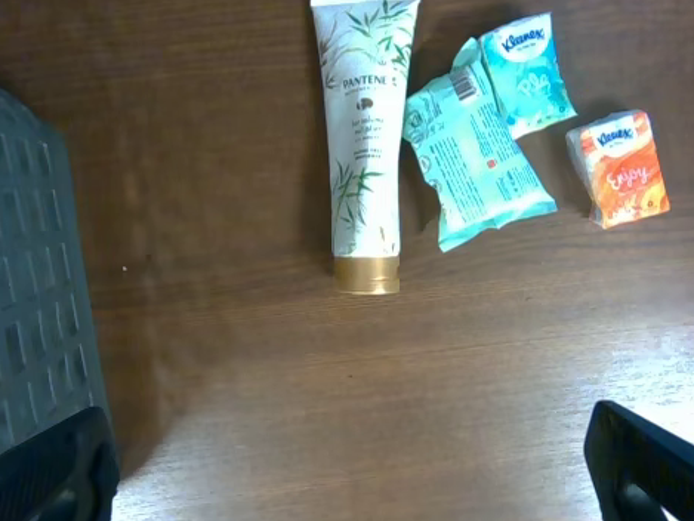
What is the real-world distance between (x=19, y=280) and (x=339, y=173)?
0.205 metres

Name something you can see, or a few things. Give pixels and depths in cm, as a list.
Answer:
- teal packet [478,157]: 32.5 cm
- blue Kleenex pack [530,76]: 32.2 cm
- orange pack [623,169]: 33.6 cm
- Pantene tube [364,142]: 32.1 cm

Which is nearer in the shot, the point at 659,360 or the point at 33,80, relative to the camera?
the point at 33,80

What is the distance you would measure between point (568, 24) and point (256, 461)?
42.1cm

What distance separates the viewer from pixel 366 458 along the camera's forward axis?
0.402m

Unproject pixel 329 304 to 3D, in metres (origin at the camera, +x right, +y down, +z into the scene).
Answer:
(-0.014, 0.035, 0.382)

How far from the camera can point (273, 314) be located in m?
0.384

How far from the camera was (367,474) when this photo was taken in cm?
40.4

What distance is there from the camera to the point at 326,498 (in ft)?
1.338

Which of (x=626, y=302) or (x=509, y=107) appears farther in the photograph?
(x=626, y=302)

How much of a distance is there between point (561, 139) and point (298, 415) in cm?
30.1

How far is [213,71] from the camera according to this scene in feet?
1.169

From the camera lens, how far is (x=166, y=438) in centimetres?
40.1

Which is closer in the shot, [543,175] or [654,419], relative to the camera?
[543,175]

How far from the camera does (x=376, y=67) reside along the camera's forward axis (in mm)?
320

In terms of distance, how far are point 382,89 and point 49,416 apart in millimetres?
296

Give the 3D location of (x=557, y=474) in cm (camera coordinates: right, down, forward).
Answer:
(17.9, 18.2, 40.4)

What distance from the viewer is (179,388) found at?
394mm
